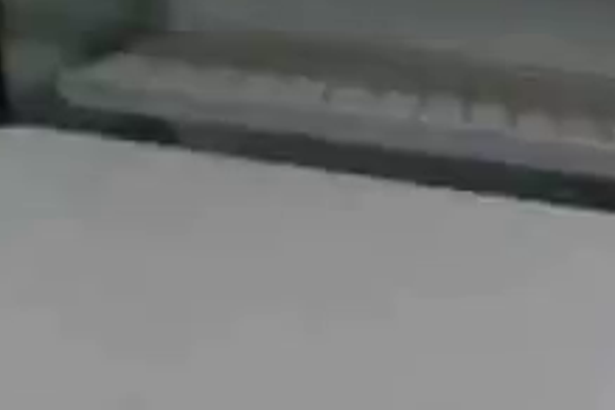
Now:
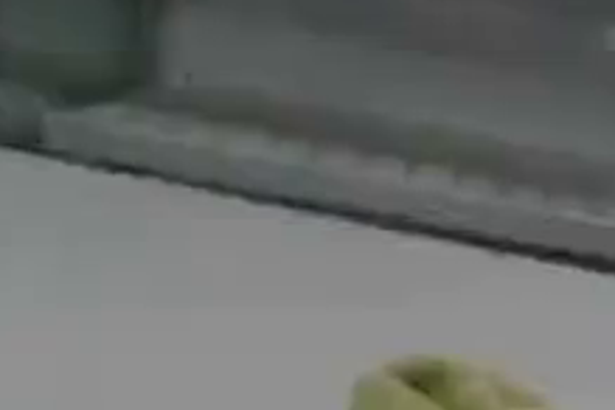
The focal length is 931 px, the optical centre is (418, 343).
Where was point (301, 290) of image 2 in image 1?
[315, 253]
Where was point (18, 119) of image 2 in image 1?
[35, 78]
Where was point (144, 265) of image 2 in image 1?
[169, 238]
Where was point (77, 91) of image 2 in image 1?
[90, 44]
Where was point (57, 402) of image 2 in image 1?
[103, 382]
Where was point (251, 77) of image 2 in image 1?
[259, 15]
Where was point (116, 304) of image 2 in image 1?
[147, 282]
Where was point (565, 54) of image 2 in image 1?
out of view
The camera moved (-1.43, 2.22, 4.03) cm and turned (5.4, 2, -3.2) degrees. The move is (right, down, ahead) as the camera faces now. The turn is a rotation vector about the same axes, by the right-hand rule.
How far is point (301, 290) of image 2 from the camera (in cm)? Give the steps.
In image 1: (315, 253)
Lens distortion: small
Without the rotation = (315, 253) rotated by (-5.4, -2, 3.2) degrees = (285, 334)
Disparity in y = 334 − 290 = 44 px
Pixels from centre = 334 − 343 = -9 px
Depth = (focal length × move down − pixels from centre × move ahead) / disparity = (931 × 2.22 − (-9) × 4.03) / 44 = (2066.82 − (-36.27)) / 44 = 2103.09 / 44 = 47.8 cm
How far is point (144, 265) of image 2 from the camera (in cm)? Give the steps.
In image 1: (169, 238)
Lens distortion: small
Without the rotation = (169, 238) rotated by (-5.4, -2, 3.2) degrees = (140, 311)
Disparity in y = 311 − 265 = 46 px
Pixels from centre = 311 − 343 = -32 px
Depth = (focal length × move down − pixels from centre × move ahead) / disparity = (931 × 2.22 − (-32) × 4.03) / 46 = (2066.82 − (-128.96)) / 46 = 2195.78 / 46 = 47.7 cm
